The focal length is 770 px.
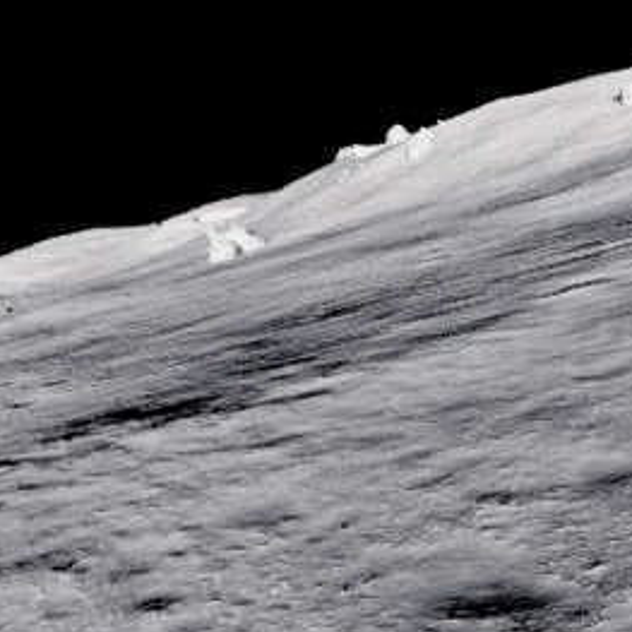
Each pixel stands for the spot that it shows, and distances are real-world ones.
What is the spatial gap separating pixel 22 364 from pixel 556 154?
164ft

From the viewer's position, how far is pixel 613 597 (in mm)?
6807

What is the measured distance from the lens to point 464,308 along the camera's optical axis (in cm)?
2108

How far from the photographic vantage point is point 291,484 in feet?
37.8

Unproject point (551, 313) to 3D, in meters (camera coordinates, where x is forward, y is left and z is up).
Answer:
(17.60, -5.21, 0.16)

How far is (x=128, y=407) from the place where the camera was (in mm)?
20733

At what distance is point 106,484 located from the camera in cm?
1414

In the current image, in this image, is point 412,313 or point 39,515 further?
point 412,313

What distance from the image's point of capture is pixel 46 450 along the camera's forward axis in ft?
59.9

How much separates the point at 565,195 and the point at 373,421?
115 ft

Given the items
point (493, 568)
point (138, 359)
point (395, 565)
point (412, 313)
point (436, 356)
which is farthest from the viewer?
point (138, 359)

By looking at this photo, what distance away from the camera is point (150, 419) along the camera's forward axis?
729 inches

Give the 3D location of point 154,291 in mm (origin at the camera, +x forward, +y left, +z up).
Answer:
(61868, 13104, 2198)

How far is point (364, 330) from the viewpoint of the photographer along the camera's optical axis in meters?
22.2

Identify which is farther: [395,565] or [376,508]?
[376,508]

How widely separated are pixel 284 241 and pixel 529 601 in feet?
224

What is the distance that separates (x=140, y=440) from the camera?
16.7 m

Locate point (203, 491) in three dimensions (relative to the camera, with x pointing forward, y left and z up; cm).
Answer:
(1230, 177, -261)

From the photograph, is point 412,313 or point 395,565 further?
point 412,313

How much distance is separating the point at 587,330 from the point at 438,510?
738 centimetres

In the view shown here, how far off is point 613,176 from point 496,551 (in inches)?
1713

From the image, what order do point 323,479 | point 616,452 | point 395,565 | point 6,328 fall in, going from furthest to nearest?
point 6,328
point 323,479
point 616,452
point 395,565

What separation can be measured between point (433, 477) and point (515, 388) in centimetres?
332
